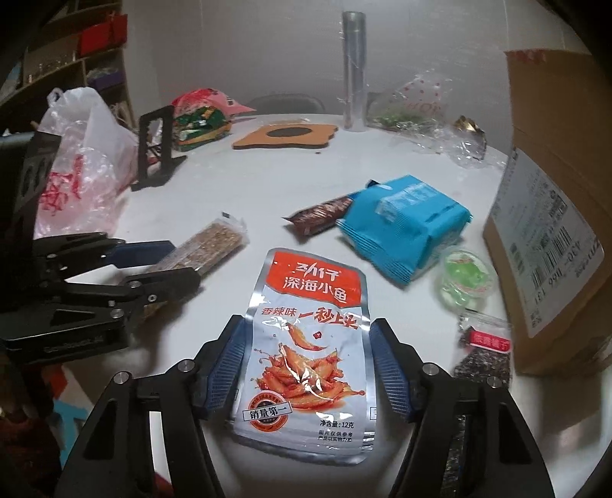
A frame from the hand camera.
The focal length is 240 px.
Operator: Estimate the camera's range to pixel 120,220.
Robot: About 24.9 cm.
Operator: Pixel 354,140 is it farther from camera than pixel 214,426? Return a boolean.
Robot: True
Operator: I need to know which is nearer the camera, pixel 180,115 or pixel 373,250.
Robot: Pixel 373,250.
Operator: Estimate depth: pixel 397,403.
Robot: About 7.2 cm.
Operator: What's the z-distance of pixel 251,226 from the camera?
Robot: About 21.1 cm.
